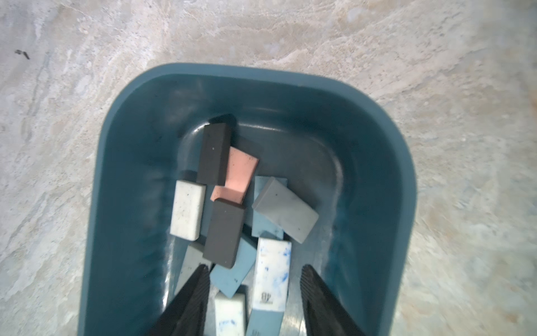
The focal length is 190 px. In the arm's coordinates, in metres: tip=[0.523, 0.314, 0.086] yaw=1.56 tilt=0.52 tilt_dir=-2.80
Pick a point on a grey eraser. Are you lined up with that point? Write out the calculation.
Grey eraser: pixel (284, 216)
Where the gripper would land: (269, 242)
Gap right in the picture: about 0.011 m
Gap up in the picture: about 0.019 m
Picture right, in the arm's axes = (cos(yaw), sin(yaw)) = (cos(1.56), sin(1.56)) = (0.011, 1.000)
Picture up, in the arm's axes = (-sin(yaw), cos(yaw)) = (-1.000, 0.011)
Move = gap right * picture right + gap up * picture up = 0.011 * (0.011, 1.000) + 0.019 * (-1.000, 0.011) = (-0.019, 0.011) m
New position = tip + move = (0.523, 0.314) + (-0.019, 0.011) = (0.504, 0.325) m
Length of the move = sqrt((-0.019)^2 + 0.011^2) = 0.022 m
Lined up (within 0.02 m)? 0.022 >= 0.02, so no
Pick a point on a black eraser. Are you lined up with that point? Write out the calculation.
Black eraser: pixel (216, 154)
Where the gripper would land: (269, 242)
Gap right in the picture: about -0.041 m
Gap up in the picture: about 0.061 m
Picture right, in the arm's axes = (cos(yaw), sin(yaw)) = (cos(1.56), sin(1.56)) = (0.011, 1.000)
Picture up, in the arm's axes = (-sin(yaw), cos(yaw)) = (-1.000, 0.011)
Move = gap right * picture right + gap up * picture up = -0.041 * (0.011, 1.000) + 0.061 * (-1.000, 0.011) = (-0.061, -0.040) m
New position = tip + move = (0.523, 0.314) + (-0.061, -0.040) = (0.462, 0.274) m
Length of the move = sqrt((-0.061)^2 + (-0.040)^2) = 0.073 m
Lined up (within 0.02 m)? 0.073 >= 0.02, so no
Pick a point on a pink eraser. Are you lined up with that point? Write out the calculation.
Pink eraser: pixel (241, 172)
Where the gripper would land: (269, 242)
Gap right in the picture: about -0.023 m
Gap up in the picture: about 0.049 m
Picture right, in the arm's axes = (cos(yaw), sin(yaw)) = (cos(1.56), sin(1.56)) = (0.011, 1.000)
Picture up, in the arm's axes = (-sin(yaw), cos(yaw)) = (-1.000, 0.011)
Move = gap right * picture right + gap up * picture up = -0.023 * (0.011, 1.000) + 0.049 * (-1.000, 0.011) = (-0.049, -0.022) m
New position = tip + move = (0.523, 0.314) + (-0.049, -0.022) = (0.474, 0.292) m
Length of the move = sqrt((-0.049)^2 + (-0.022)^2) = 0.054 m
Lined up (within 0.02 m)? 0.054 >= 0.02, so no
